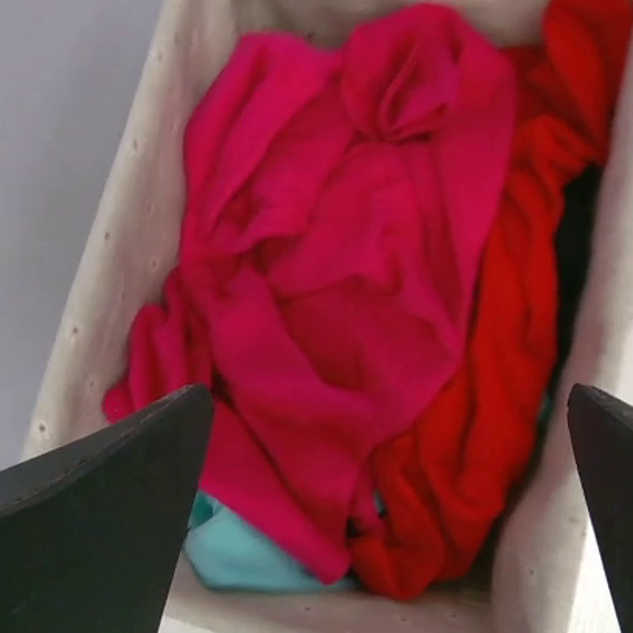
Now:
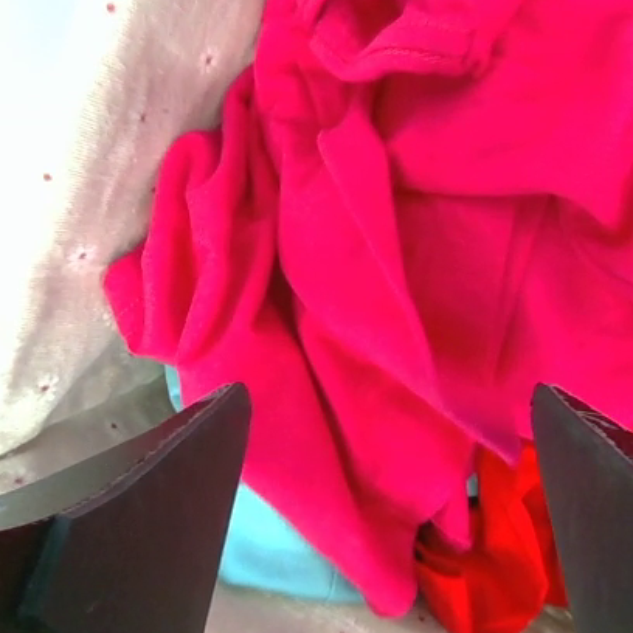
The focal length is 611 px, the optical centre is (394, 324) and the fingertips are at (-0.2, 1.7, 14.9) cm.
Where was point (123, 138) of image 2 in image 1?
[113, 308]
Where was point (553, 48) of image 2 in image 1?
[339, 214]
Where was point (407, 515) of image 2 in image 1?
[332, 506]
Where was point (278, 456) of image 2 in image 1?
[238, 482]
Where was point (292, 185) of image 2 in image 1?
[215, 318]
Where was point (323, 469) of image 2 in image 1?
[269, 488]
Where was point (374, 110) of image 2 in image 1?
[255, 265]
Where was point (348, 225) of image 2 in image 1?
[253, 327]
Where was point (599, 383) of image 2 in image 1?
[414, 372]
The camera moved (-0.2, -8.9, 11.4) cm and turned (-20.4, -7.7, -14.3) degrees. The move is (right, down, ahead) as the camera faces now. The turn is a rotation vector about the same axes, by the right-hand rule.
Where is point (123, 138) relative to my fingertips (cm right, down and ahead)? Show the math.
Same point in image 1: (113, 308)
Lens distortion: small
Without the rotation = (113, 308) rotated by (20.4, 7.7, 14.3) degrees = (227, 23)
Parallax in y = 23 - 138 = -115 px
Pixels from centre = 23 - 324 = -301 px
Depth = (focal length × move down - pixels from centre × move ahead) / parallax = (611 × (-8.9) - (-301) × 11.4) / (-115) = (-5437.9 - (-3431.4)) / (-115) = -2006.5 / (-115) = 17.4 cm
Right of the camera = (x - centre x) × depth / focal length = (123 - 394) × 17.4 / 611 = -7.7 cm
Down from the camera = (y - centre y) × depth / focal length = (138 - 324) × 17.4 / 611 = -5.3 cm
From the fingertips = (right, down, depth) - fingertips = (-7.7, -5.3, 17.4) - (-0.2, 1.7, 14.9) = (-7.5, -7.0, 2.5) cm
Between the fingers? no
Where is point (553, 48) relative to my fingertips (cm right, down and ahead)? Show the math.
Same point in image 1: (339, 214)
Lens distortion: small
Without the rotation = (339, 214) rotated by (20.4, 7.7, 14.3) degrees = (482, -37)
Parallax in y = -37 - 48 = -85 px
Pixels from centre = -37 - 324 = -361 px
Depth = (focal length × move down - pixels from centre × move ahead) / parallax = (611 × (-8.9) - (-361) × 11.4) / (-85) = (-5437.9 - (-4115.4)) / (-85) = -1322.5 / (-85) = 15.6 cm
Right of the camera = (x - centre x) × depth / focal length = (553 - 394) × 15.6 / 611 = 4.1 cm
Down from the camera = (y - centre y) × depth / focal length = (48 - 324) × 15.6 / 611 = -7.0 cm
From the fingertips = (right, down, depth) - fingertips = (4.1, -7.0, 15.6) - (-0.2, 1.7, 14.9) = (4.3, -8.7, 0.7) cm
Between the fingers? no
